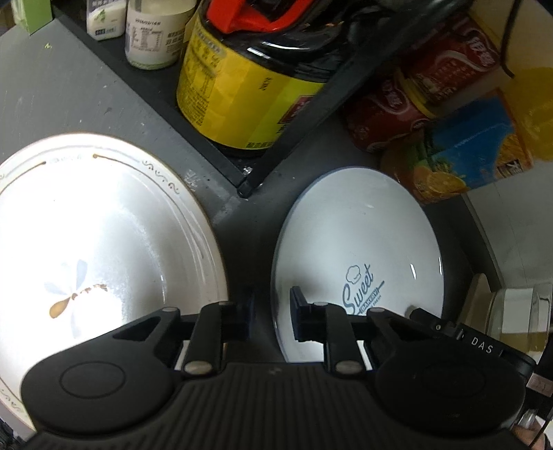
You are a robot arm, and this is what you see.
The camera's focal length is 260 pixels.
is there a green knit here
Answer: no
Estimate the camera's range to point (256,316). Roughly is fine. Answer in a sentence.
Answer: It's about 183 mm away.
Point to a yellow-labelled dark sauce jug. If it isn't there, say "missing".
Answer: (242,89)
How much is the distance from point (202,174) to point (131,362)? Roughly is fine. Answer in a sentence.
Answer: I'd say 153 mm.
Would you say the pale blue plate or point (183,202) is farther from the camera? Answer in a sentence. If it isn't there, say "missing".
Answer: It's the pale blue plate.
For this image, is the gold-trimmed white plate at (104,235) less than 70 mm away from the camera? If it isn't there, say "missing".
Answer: no
